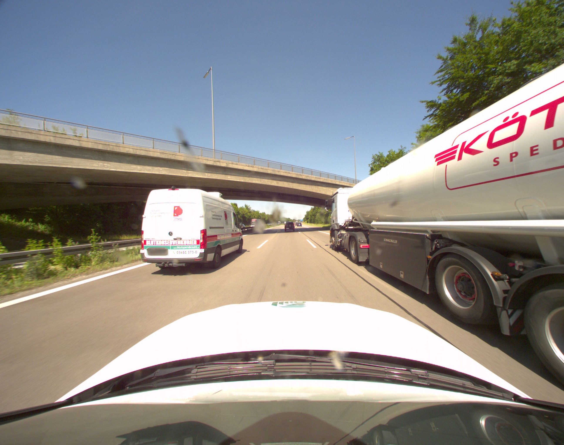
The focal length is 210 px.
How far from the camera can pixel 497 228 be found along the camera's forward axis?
251 cm

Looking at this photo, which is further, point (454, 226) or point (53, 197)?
point (53, 197)

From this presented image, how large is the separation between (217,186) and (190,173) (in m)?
6.13

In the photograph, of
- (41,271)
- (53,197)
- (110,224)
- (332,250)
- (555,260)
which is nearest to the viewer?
(555,260)

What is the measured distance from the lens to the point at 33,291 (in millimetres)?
4978

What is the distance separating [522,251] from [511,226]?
752 millimetres

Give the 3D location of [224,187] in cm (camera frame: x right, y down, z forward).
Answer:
(-798, -437, 2729)

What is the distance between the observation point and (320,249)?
11.9 m

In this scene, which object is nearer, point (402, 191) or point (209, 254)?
point (402, 191)

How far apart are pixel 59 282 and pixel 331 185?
3404 centimetres

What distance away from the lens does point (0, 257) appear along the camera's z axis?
545 cm

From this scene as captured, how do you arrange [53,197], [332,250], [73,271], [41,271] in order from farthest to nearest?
1. [53,197]
2. [332,250]
3. [73,271]
4. [41,271]

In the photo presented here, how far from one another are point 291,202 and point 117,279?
42.3m

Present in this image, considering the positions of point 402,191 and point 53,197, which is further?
point 53,197

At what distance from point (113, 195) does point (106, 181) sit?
19.1 feet

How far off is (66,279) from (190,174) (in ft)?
53.3

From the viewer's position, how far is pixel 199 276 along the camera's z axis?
579cm

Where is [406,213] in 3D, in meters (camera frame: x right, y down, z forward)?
(2.67, -0.17, 4.68)

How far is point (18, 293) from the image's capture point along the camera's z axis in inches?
191

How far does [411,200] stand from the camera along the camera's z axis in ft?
14.6

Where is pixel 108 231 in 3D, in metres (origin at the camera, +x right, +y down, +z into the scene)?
(-29.28, 1.74, 34.77)

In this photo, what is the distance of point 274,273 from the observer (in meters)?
6.44

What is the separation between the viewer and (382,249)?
580 cm
